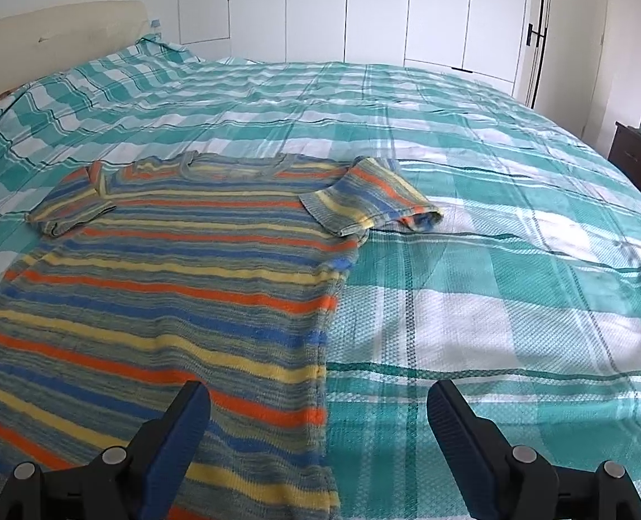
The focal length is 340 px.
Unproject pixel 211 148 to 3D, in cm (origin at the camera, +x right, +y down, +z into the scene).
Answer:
(-17.7, -18.6, 52.8)

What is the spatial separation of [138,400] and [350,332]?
140mm

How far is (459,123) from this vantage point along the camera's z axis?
0.657m

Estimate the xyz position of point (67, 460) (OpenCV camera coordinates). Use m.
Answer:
(-0.140, 0.106, 0.127)

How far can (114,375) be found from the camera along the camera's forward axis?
0.590ft

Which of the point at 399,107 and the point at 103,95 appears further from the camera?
the point at 103,95

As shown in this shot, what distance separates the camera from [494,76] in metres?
1.885

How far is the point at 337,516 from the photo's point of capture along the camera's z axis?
4.58 inches

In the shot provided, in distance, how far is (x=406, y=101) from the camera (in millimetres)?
801

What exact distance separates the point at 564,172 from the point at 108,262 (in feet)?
2.290

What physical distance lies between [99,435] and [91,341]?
0.081 metres

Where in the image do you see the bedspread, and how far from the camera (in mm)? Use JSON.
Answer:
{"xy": [507, 273], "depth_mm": 273}

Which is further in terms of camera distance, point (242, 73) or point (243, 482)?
point (242, 73)

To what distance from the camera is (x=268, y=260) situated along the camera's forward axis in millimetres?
275

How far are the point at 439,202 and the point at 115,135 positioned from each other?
2.180ft

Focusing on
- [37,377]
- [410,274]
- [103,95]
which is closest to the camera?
[37,377]

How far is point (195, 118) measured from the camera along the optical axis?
68.7 centimetres

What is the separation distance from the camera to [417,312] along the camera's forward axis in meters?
0.236
